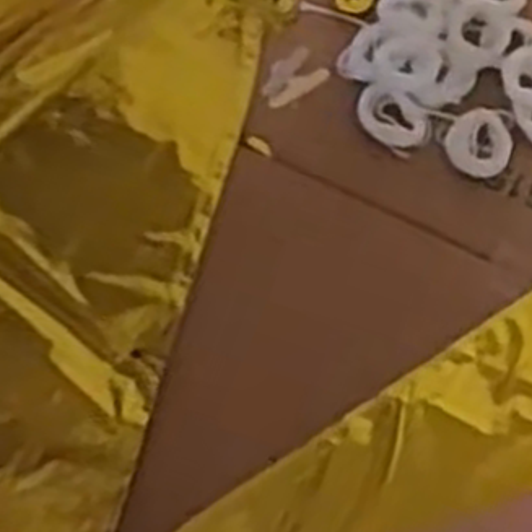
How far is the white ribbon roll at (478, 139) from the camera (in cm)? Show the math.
Edges: (478, 107), (478, 180)
Actual size ~ 2.9 cm
Size in the image = 180 - 107 = 73 px
Focal length ~ 1310 px
Depth = focal length * actual size / size in the image = 1310 * 2.9 / 73 = 52.0 cm
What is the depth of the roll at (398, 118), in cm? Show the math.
Edges: (357, 97), (427, 140)
Actual size ~ 3.2 cm
Size in the image = sqrt((427 - 357)**2 + (140 - 97)**2) = 82 px
Depth = focal length * actual size / size in the image = 1310 * 3.2 / 82 = 51.1 cm
